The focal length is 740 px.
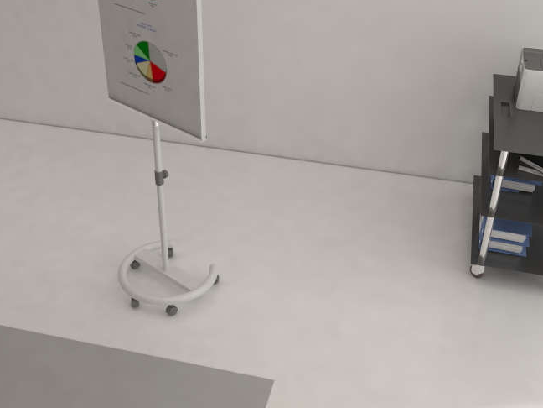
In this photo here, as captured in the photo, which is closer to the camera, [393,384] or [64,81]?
[393,384]

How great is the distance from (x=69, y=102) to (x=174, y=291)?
84.8 inches

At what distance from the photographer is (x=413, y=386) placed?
11.6ft

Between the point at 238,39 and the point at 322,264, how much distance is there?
1.66 meters

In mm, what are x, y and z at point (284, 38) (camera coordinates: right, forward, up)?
(85, 4863, 1086)

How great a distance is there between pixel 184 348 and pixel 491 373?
151 cm

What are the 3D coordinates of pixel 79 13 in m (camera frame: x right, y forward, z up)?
(-1.34, 5.13, 1.32)

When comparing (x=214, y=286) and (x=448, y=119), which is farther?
(x=448, y=119)

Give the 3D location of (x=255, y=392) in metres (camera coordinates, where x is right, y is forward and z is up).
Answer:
(-0.07, 3.49, -0.88)

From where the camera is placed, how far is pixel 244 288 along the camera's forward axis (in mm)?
4127

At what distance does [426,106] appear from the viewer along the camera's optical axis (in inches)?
192

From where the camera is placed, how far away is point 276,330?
385cm

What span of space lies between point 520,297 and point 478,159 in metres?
1.20

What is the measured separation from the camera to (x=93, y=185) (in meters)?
4.99

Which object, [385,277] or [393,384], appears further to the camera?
[385,277]

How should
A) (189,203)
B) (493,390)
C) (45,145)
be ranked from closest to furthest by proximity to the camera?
(493,390), (189,203), (45,145)

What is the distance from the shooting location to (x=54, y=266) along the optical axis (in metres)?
4.26

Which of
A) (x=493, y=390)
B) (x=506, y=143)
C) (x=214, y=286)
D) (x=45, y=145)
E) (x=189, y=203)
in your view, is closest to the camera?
(x=493, y=390)

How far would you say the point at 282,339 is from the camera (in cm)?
379

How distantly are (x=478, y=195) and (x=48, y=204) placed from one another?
9.05ft

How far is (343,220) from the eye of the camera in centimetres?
470

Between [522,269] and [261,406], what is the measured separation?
167cm

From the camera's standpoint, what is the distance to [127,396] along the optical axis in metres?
3.45
